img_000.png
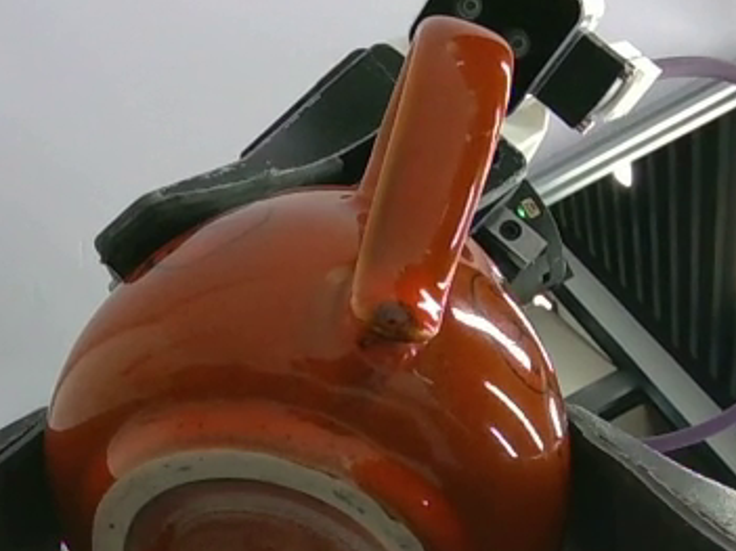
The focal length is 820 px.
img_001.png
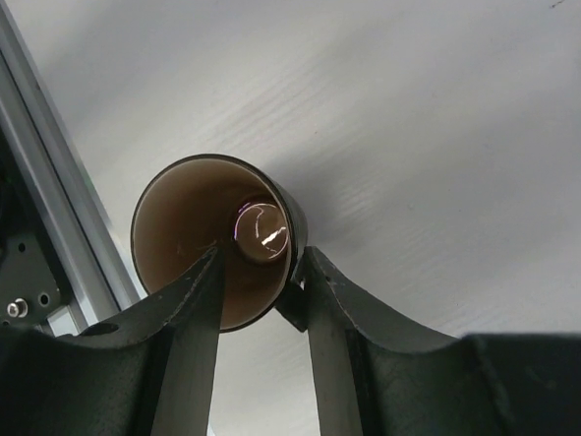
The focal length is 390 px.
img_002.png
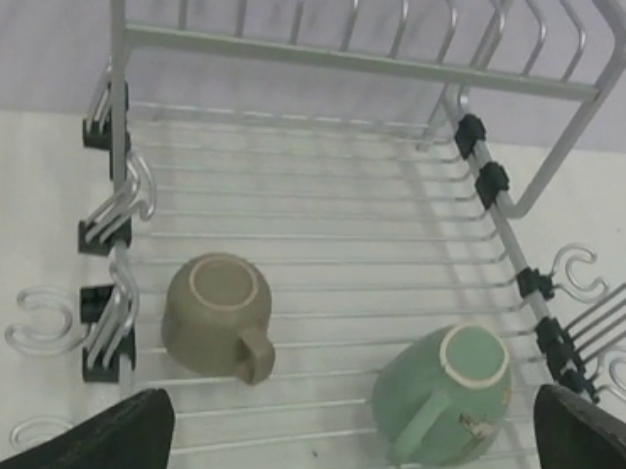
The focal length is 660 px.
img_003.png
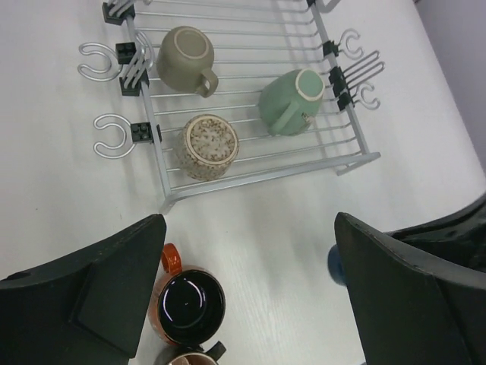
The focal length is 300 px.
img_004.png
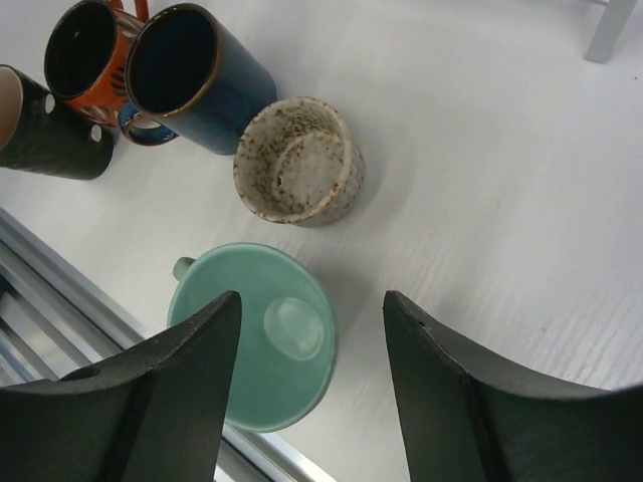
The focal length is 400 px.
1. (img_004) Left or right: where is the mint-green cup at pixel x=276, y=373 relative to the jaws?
Left
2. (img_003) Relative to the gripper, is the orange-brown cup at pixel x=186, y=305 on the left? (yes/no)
Yes
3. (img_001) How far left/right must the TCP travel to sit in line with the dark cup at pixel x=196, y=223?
Left by 34mm
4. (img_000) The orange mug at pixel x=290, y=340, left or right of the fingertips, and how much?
Left by 2mm
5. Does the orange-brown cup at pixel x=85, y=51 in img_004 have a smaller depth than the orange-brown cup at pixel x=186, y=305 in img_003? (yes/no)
Yes
